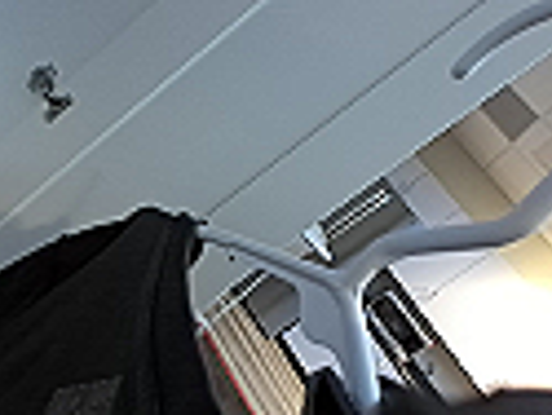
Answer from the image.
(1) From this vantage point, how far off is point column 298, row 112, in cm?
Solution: 53.1
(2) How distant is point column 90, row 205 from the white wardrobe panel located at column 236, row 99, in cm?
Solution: 25.7
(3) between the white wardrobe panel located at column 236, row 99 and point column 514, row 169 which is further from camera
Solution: point column 514, row 169
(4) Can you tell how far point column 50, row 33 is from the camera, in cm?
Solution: 60.9
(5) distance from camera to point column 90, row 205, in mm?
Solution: 563
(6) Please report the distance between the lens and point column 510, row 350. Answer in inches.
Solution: 136.1
